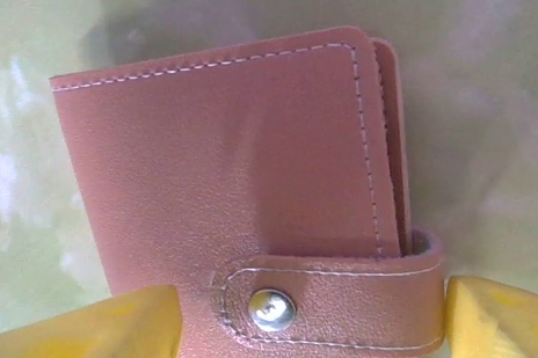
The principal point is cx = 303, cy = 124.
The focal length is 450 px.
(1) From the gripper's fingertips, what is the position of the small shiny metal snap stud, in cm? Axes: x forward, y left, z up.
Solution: [-0.7, 0.8, 0.2]
